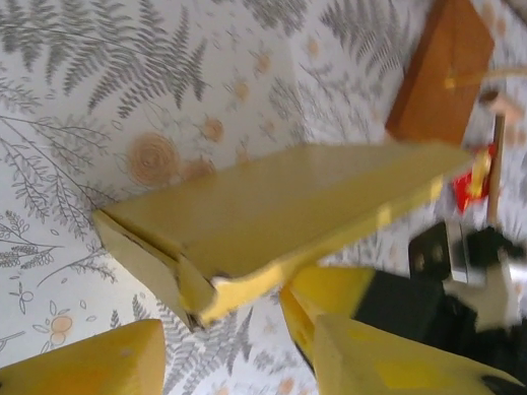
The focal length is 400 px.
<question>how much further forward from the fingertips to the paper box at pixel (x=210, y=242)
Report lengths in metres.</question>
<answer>~0.076 meters</answer>
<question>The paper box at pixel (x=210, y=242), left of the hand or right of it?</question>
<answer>left</answer>
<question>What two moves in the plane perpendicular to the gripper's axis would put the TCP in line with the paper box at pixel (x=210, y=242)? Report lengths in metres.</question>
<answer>0.012 meters left, 0.023 meters down</answer>
